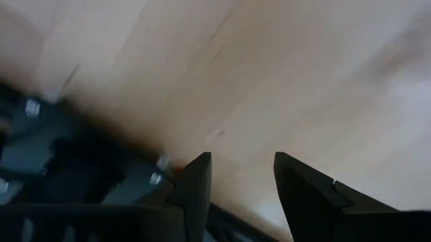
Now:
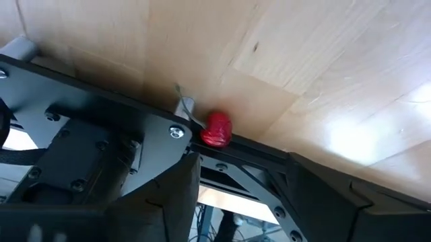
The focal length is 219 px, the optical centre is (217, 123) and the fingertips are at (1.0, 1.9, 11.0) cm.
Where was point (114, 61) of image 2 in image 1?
[118, 120]
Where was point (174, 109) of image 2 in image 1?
[156, 162]
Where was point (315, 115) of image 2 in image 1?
[247, 183]
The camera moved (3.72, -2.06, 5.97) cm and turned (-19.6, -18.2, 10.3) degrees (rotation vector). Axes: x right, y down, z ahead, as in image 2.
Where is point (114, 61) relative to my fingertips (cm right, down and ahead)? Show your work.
Same point in image 1: (118, 120)
Lens distortion: small
Without the rotation = (118, 120) rotated by (19.6, 18.2, -10.3) degrees = (185, 57)
Parallax in x = 185 - 114 = 71 px
Pixels from centre = 185 - 217 = -32 px
Depth = (focal length * move right - pixels from centre * move ahead) / parallax = (219 * 3.72 - (-32) * 5.97) / 71 = (814.68 - (-191.04)) / 71 = 1005.72 / 71 = 14.2 cm
Right of the camera = (x - centre x) * depth / focal length = (114 - 217) * 14.2 / 219 = -6.7 cm
Down from the camera = (y - centre y) * depth / focal length = (61 - 123) * 14.2 / 219 = -4.0 cm
Offset = (right, down, depth) - fingertips = (-6.7, -4.0, 14.2) - (1.0, 1.9, 11.0) = (-7.7, -5.9, 3.2) cm
Between the fingers? no
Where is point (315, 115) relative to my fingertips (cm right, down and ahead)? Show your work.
Same point in image 1: (247, 183)
Lens distortion: small
Without the rotation = (247, 183) rotated by (19.6, 18.2, -10.3) degrees = (326, 95)
Parallax in y = 95 - 115 = -20 px
Pixels from centre = 95 - 123 = -28 px
Depth = (focal length * move down - pixels from centre * move ahead) / parallax = (219 * (-2.06) - (-28) * 5.97) / (-20) = (-451.14 - (-167.16)) / (-20) = -283.98 / (-20) = 14.2 cm
Right of the camera = (x - centre x) * depth / focal length = (315 - 217) * 14.2 / 219 = 6.4 cm
Down from the camera = (y - centre y) * depth / focal length = (115 - 123) * 14.2 / 219 = -0.5 cm
Offset = (right, down, depth) - fingertips = (6.4, -0.5, 14.2) - (1.0, 1.9, 11.0) = (5.4, -2.4, 3.2) cm
Between the fingers? no
